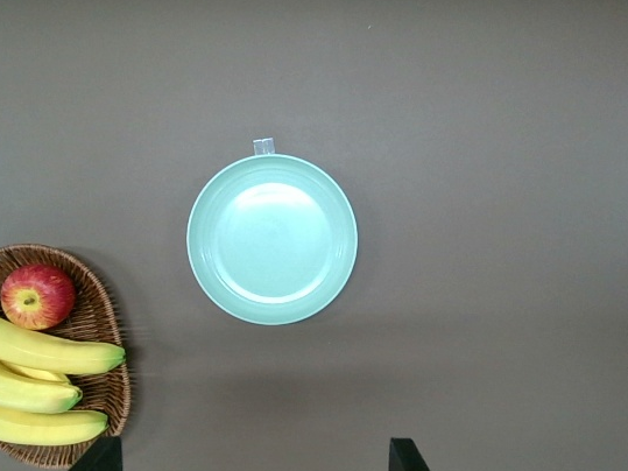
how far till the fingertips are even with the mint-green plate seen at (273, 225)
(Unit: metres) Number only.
0.386
